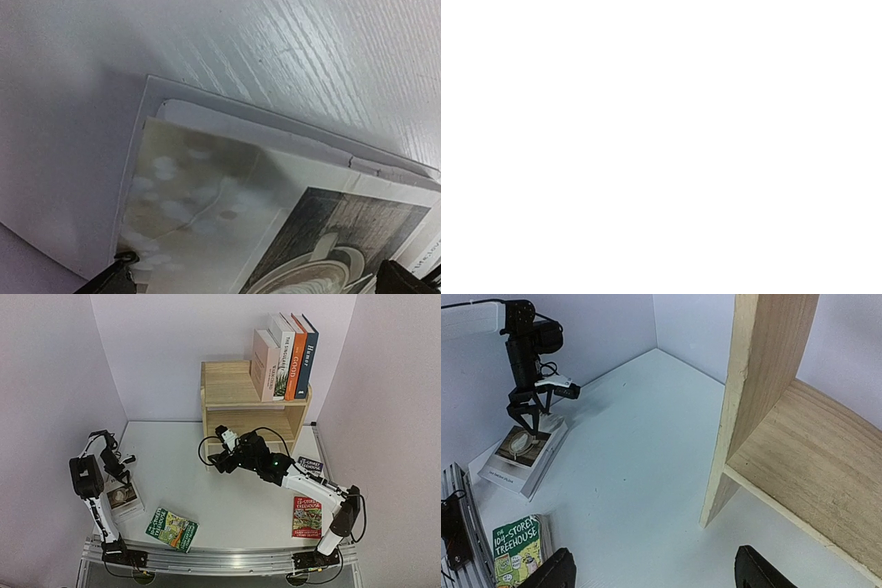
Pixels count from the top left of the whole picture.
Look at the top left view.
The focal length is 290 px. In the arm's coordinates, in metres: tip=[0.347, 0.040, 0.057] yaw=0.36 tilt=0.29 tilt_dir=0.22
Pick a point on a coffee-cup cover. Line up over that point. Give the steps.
Coffee-cup cover: at (290, 257)
Spot straight below the gripper: (244, 245)
Error right in the picture: about 0.022 m
Error up in the picture: about -0.017 m
Picture right, in the arm's axes = (cos(yaw), sin(yaw)) = (cos(0.36), sin(0.36)) = (0.936, 0.352)
Picture up, in the arm's axes = (-sin(yaw), cos(yaw)) = (-0.352, 0.936)
Move = error right * picture right + error up * picture up = 0.022 * (0.936, 0.352) + (-0.017) * (-0.352, 0.936) = (0.027, -0.008) m
New position = tip + move = (0.347, 0.040) + (0.027, -0.008) = (0.374, 0.032) m
Distance to move = sqrt(0.027^2 + (-0.008)^2) = 0.028 m
Lined up before moving (within 0.02 m)? 0.028 >= 0.02, so no
